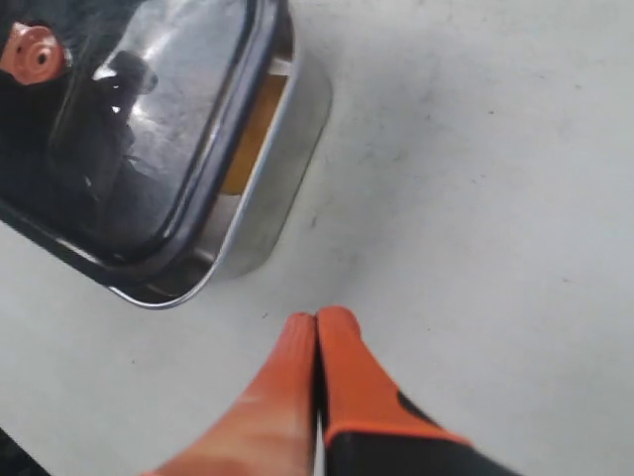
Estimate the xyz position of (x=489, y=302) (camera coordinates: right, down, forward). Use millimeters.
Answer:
(75, 37, 213)

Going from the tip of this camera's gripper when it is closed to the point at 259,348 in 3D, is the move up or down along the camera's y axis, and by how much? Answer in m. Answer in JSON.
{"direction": "down", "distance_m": 0.036}

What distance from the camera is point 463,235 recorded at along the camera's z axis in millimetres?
220

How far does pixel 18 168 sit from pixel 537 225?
0.238 m

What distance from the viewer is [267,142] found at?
7.75 inches

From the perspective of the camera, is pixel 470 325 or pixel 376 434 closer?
pixel 376 434

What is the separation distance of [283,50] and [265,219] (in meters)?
0.085

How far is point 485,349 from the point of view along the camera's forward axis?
0.212 metres

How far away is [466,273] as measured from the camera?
21.8 cm

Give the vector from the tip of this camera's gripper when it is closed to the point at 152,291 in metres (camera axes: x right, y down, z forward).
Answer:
(-0.072, -0.002, 0.091)

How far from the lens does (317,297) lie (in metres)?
0.248

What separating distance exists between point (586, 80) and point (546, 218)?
0.194 ft

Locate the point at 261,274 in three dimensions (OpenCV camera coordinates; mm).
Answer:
(-30, 31, 264)

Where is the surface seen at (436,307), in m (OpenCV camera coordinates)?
(0.055, 0.041, 0.222)

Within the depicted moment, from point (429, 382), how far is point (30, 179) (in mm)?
206

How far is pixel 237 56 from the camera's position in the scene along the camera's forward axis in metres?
0.188

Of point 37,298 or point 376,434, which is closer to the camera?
point 376,434

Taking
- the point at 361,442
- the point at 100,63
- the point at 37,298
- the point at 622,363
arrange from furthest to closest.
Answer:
the point at 37,298 → the point at 100,63 → the point at 622,363 → the point at 361,442

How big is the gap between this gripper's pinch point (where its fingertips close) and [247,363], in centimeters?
15.5

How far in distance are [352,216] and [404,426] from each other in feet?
0.581

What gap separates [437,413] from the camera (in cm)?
21.9

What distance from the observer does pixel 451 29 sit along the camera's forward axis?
23.1 centimetres

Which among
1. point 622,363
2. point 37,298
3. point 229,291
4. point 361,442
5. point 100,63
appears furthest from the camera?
point 37,298

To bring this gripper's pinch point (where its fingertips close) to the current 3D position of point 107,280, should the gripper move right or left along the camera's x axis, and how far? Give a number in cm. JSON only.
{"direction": "left", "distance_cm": 8.8}

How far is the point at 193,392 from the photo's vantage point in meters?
0.277

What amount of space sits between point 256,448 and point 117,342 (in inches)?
10.60
